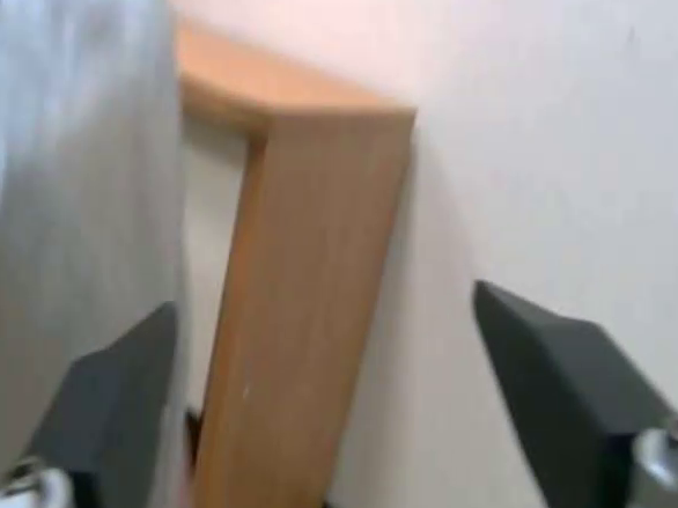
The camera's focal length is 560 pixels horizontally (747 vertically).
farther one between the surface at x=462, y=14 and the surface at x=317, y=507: The surface at x=317, y=507.
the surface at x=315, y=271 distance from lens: 0.475 m.
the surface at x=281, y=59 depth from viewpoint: 0.636 m.
